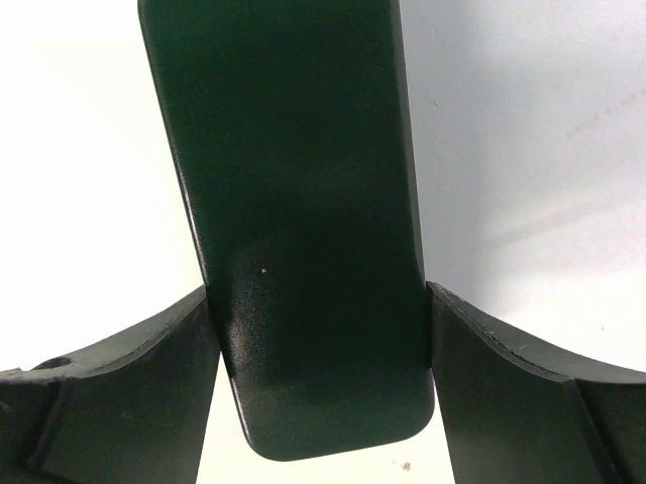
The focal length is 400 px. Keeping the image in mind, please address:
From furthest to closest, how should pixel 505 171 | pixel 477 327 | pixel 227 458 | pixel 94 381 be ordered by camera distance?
1. pixel 227 458
2. pixel 505 171
3. pixel 477 327
4. pixel 94 381

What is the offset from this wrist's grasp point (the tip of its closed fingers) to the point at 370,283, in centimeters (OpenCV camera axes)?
(1.5, -0.4, -2.3)

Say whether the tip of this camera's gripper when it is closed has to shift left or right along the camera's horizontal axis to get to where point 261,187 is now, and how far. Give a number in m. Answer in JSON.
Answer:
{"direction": "left", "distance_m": 0.018}

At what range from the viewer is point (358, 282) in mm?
126

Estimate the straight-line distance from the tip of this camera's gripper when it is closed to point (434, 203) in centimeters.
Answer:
5.4

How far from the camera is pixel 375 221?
122 mm

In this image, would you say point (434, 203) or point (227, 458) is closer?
point (434, 203)

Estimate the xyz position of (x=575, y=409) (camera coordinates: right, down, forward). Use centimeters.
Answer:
(3.6, 2.4, 5.7)

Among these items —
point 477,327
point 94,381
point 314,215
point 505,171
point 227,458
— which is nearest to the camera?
point 94,381

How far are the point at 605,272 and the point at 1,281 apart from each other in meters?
0.248

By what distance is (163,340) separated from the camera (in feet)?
0.300

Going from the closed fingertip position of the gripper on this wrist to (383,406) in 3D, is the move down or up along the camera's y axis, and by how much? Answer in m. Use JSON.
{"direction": "down", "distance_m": 0.040}

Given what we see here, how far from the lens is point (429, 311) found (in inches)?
5.18

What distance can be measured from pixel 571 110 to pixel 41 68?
0.190 m

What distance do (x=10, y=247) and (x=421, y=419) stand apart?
172mm

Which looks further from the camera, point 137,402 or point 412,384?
point 412,384

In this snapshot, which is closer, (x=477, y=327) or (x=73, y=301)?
(x=477, y=327)

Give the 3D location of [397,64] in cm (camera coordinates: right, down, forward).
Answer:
(2.0, -5.1, 11.1)

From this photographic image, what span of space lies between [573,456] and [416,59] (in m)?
0.124

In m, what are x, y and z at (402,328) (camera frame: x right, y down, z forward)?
(0.025, 0.028, 0.130)

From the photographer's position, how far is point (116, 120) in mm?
142

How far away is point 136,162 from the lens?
147mm

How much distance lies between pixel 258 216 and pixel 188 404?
0.185 feet

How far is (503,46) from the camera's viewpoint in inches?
5.36

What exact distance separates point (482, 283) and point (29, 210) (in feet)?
0.598

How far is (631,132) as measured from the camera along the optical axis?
0.145 meters

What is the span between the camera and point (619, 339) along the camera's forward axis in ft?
0.557
